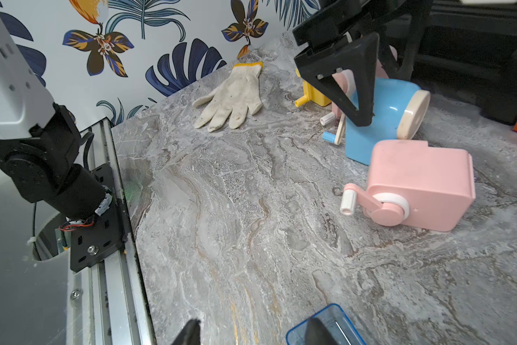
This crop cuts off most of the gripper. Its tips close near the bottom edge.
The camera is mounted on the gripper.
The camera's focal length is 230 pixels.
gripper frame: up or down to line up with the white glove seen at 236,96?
up
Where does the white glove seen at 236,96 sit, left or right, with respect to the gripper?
left
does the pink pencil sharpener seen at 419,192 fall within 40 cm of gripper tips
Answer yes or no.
yes
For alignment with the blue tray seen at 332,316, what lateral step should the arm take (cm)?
right by 6.6
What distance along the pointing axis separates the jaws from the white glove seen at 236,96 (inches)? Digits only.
17.1
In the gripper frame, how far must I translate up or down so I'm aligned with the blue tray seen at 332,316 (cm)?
down by 8.6
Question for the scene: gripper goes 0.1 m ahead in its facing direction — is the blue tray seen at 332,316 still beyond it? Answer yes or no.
no
